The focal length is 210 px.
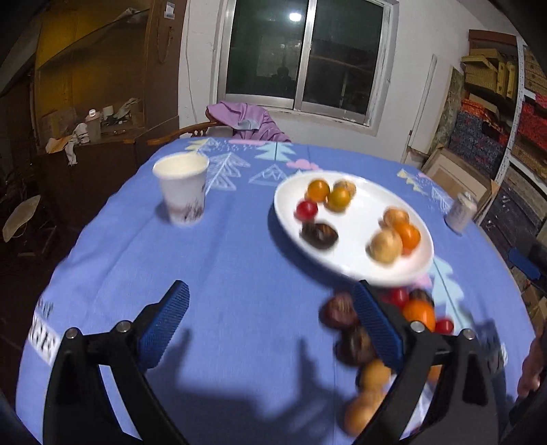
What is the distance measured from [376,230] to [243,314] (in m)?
0.242

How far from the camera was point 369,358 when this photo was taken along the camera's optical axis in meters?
0.142

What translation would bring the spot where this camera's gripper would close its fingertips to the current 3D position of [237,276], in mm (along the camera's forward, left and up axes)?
(92, 35, -20)

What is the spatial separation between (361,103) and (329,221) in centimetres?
141.7

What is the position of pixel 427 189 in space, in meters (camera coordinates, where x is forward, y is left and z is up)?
(0.497, -0.474, 0.108)

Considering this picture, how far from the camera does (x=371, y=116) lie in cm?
127.4

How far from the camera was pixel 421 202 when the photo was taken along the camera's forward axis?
43.4 centimetres

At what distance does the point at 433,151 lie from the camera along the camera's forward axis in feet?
3.918

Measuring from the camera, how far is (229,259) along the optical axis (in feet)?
0.786

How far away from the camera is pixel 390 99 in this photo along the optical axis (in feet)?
3.572

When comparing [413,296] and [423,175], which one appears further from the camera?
[423,175]

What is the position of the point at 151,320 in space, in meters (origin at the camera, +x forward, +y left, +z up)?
(0.070, 0.048, -0.039)

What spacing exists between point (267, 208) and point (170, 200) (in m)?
0.149

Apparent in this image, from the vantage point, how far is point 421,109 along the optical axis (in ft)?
3.471

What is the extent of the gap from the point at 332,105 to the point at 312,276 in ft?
4.770

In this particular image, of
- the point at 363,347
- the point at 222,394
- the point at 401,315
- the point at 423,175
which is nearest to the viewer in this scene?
the point at 401,315

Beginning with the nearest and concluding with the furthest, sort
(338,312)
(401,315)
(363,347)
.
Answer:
(401,315) < (363,347) < (338,312)

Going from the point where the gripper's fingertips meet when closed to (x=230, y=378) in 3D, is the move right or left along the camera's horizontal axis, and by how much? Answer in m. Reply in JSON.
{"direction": "left", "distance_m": 0.032}

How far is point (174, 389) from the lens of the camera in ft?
0.390

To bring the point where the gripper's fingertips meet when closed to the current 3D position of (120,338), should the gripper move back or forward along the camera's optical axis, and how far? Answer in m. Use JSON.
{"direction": "back", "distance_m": 0.075}

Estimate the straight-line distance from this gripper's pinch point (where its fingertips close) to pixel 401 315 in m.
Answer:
0.082

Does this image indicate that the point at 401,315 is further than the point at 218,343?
No

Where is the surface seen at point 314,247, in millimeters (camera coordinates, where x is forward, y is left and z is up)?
(253, -54, -26)

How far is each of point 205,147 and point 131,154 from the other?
568mm

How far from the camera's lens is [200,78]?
105.5cm

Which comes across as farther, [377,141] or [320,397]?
[377,141]

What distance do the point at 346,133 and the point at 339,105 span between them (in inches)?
8.99
